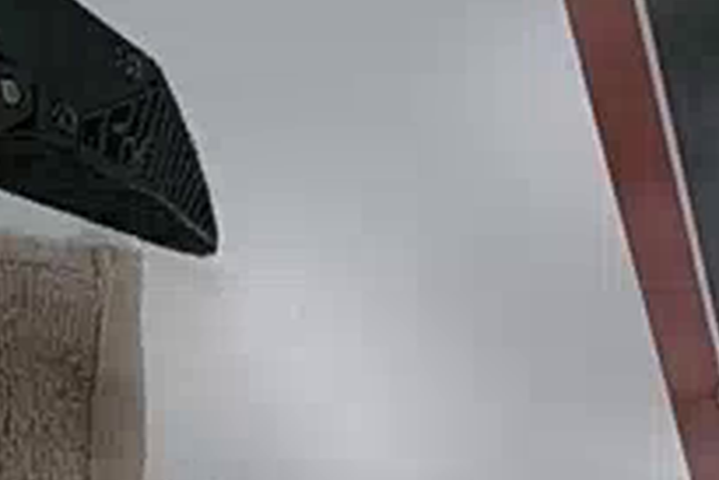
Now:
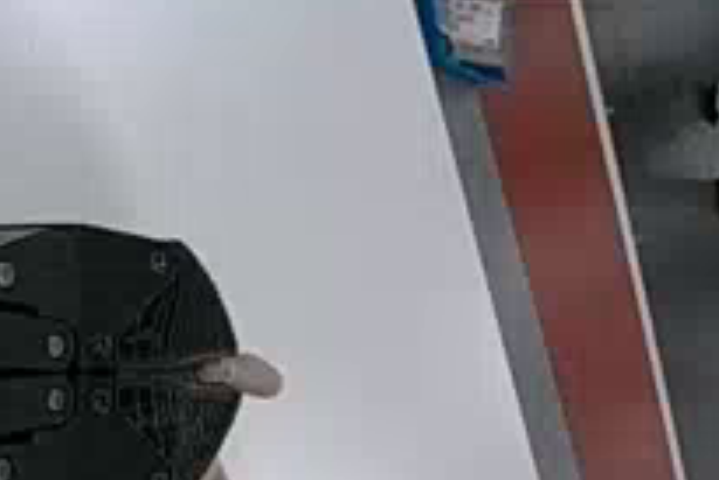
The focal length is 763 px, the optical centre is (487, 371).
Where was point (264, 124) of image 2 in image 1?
out of view
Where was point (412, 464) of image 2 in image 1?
[445, 20]
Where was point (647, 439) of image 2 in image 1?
[658, 194]
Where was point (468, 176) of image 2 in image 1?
out of view
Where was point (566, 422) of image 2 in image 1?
hidden
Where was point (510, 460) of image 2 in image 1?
[552, 52]
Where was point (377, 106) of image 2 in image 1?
out of view
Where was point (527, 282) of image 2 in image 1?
hidden
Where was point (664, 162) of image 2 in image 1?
out of view
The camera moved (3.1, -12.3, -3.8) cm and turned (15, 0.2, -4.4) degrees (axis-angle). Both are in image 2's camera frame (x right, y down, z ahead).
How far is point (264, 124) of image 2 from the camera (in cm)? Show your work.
In image 1: out of view, so can't triangulate
Depth: about 36.2 cm
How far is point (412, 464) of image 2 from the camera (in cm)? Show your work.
In image 1: (445, 20)
Lens distortion: small
Corrected for the turn = (445, 20) rotated by (-15, -0.2, 4.4) degrees = (463, 238)
Parallax in y = 238 - 464 = -226 px
Pixels from centre = 238 - 371 = -133 px
Depth = (focal length * move down - pixels from centre * move ahead) / parallax = (763 * (-12.3) - (-133) * (-3.8)) / (-226) = (-9384.9 - 505.4) / (-226) = -9890.3 / (-226) = 43.8 cm
